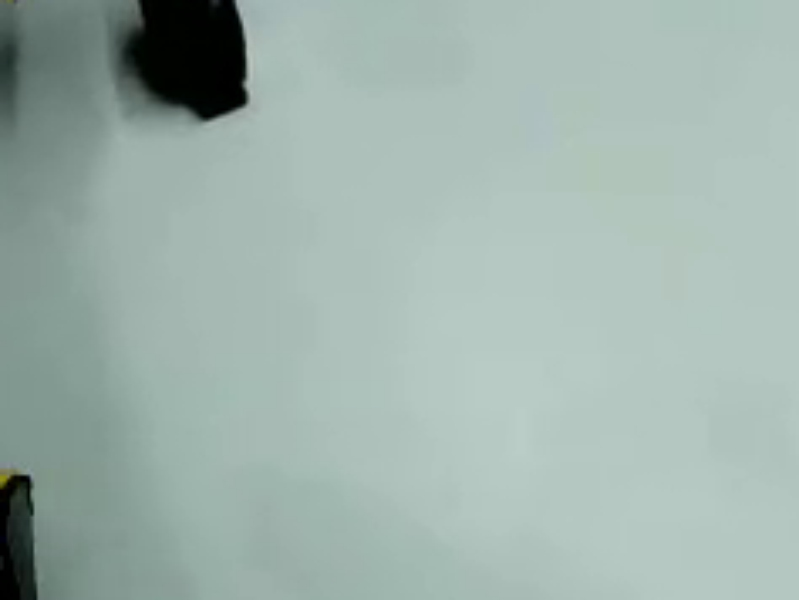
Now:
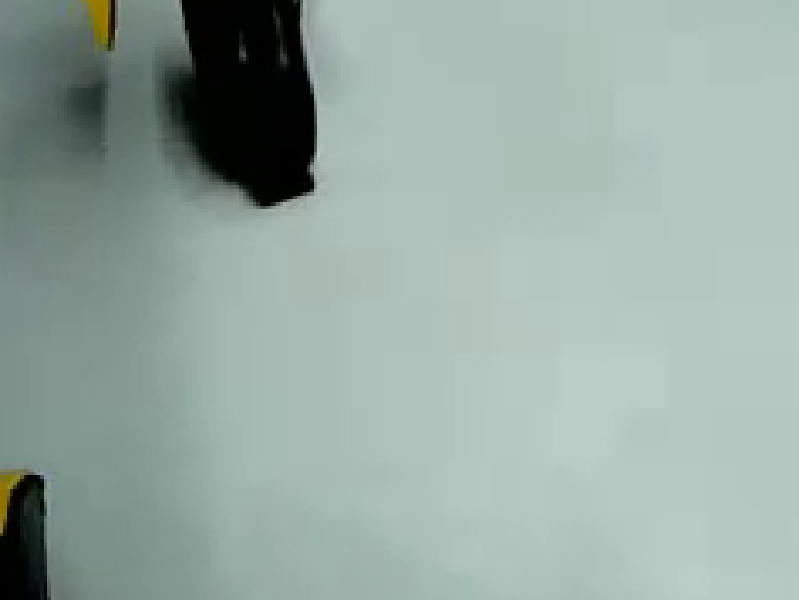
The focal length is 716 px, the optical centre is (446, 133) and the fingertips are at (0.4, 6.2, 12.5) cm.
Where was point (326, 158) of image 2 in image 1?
[255, 86]
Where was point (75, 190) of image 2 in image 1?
[44, 141]
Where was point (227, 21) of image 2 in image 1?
out of view
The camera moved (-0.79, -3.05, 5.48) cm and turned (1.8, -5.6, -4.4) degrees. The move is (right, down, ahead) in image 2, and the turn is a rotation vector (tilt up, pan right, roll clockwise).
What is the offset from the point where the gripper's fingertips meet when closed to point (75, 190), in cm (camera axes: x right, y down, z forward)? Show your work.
In image 1: (44, 141)
Lens distortion: too large to triangulate
Depth by eye ~ 28.5 cm
Right of the camera ~ -16.3 cm
Down from the camera ~ 2.5 cm
Offset = (right, down, depth) - fingertips = (-16.3, 2.5, 28.5) - (0.4, 6.2, 12.5) = (-16.7, -3.7, 16.0) cm
Between the fingers? no
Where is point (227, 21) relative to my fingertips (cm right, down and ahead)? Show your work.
In image 1: out of view, so can't triangulate
Depth by eye ~ 26.7 cm
Right of the camera ~ -8.5 cm
Down from the camera ~ -4.3 cm
Offset = (right, down, depth) - fingertips = (-8.5, -4.3, 26.7) - (0.4, 6.2, 12.5) = (-8.9, -10.5, 14.2) cm
Between the fingers? no
